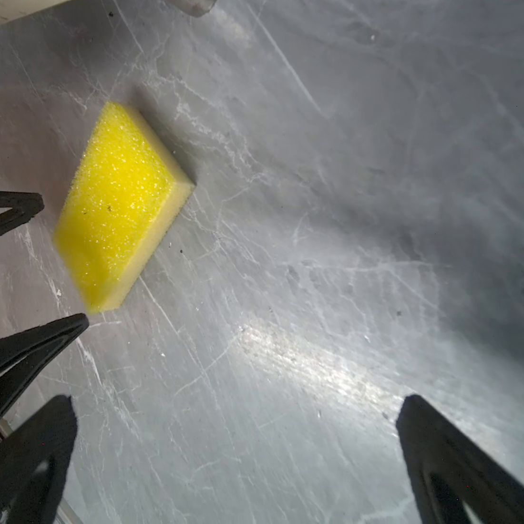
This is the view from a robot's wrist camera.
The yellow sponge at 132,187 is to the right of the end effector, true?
no
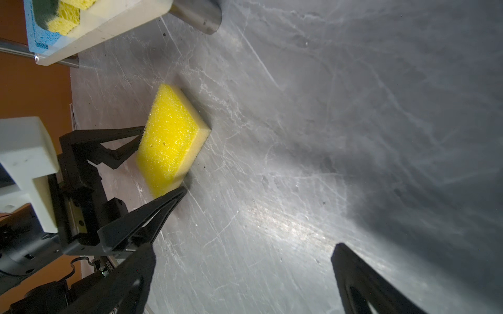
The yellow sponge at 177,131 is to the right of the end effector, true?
no
